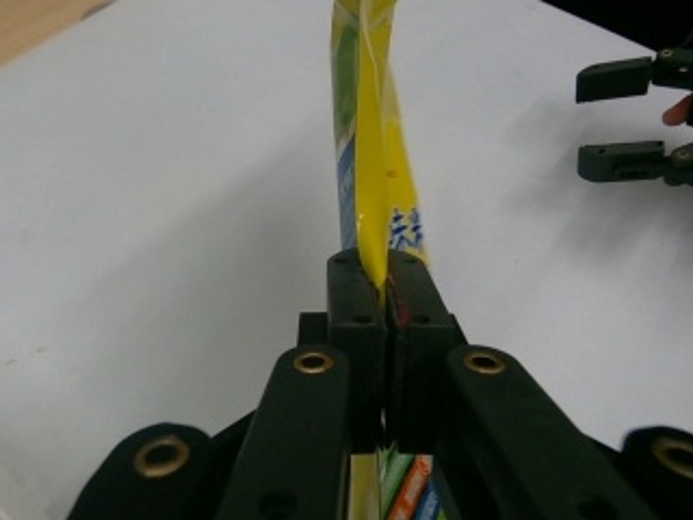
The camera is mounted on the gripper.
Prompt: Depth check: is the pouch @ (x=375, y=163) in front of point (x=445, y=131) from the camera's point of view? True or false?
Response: true

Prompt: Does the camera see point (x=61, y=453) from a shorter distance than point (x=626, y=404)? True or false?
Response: true

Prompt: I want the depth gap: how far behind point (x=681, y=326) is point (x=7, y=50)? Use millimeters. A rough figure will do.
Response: 58 mm

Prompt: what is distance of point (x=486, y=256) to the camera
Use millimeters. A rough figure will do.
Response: 283 mm

